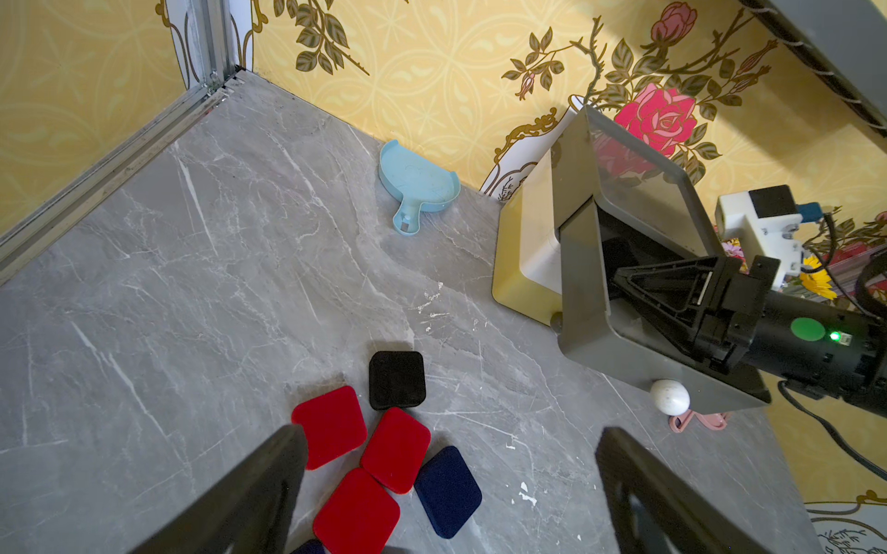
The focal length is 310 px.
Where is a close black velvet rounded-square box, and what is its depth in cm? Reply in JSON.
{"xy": [395, 368], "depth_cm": 33.8}
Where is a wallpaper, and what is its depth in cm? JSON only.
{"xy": [90, 77], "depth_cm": 32.5}
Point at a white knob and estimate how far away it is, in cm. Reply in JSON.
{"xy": [670, 393], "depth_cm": 26.9}
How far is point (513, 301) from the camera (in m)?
0.46
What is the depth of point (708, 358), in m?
0.26
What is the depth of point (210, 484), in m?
0.25
